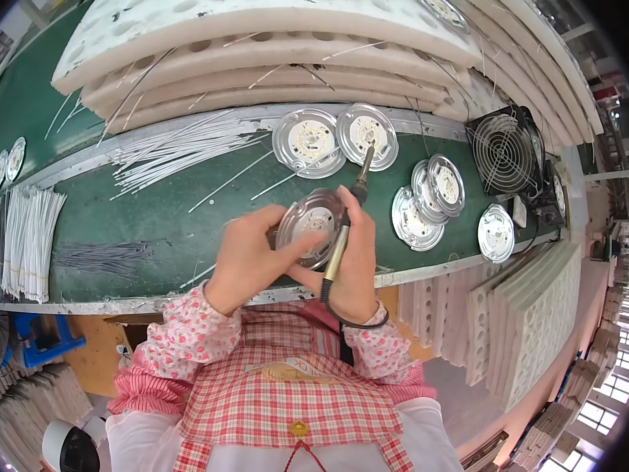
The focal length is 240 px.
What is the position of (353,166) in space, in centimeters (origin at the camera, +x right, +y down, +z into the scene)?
(5.6, -9.9, 33.4)

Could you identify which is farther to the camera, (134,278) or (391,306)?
(391,306)

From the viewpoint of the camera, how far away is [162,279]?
0.279m

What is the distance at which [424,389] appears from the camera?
27.9 centimetres

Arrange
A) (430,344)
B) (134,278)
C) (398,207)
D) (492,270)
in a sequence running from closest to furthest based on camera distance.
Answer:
(134,278) → (398,207) → (492,270) → (430,344)

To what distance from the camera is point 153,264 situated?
0.904 ft

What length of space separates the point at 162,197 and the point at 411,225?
367mm

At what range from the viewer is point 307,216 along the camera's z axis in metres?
0.268

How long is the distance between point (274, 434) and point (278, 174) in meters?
0.302

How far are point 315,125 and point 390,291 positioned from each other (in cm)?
109.2

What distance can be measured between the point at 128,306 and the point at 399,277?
40.9 centimetres

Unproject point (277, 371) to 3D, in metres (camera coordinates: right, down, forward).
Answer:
(-0.041, 0.155, 0.244)

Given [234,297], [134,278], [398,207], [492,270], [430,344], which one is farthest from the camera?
[430,344]

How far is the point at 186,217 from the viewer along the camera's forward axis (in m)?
0.287

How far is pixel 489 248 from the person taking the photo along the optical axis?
15.15 inches

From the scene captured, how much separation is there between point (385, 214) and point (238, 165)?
22.0cm

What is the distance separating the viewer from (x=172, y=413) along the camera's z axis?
18.0 centimetres

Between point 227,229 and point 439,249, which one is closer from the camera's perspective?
point 227,229

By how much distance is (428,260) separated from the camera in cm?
36.5

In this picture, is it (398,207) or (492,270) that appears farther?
(492,270)

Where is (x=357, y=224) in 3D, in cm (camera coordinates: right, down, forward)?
(4.5, -1.2, 25.1)

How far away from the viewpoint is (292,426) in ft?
0.572

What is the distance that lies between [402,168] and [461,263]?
0.645 feet
